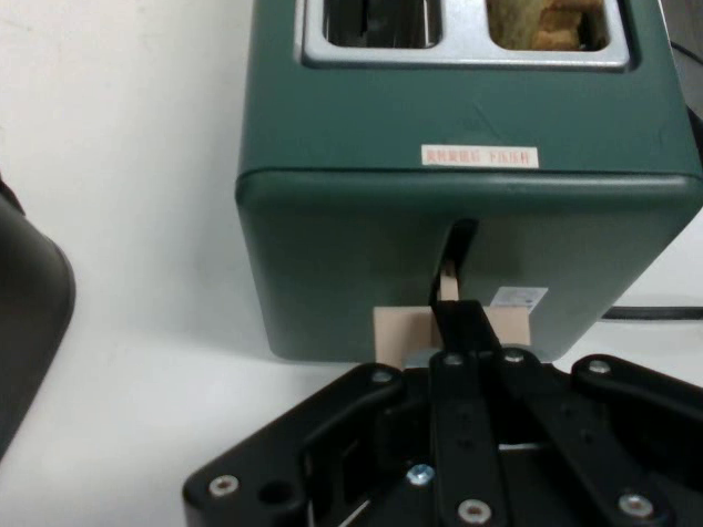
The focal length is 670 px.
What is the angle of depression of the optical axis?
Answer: 64°
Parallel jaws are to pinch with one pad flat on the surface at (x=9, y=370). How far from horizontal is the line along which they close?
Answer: 1°
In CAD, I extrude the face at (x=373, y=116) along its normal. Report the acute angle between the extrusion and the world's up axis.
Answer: 1°
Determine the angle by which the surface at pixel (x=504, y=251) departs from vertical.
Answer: 1°
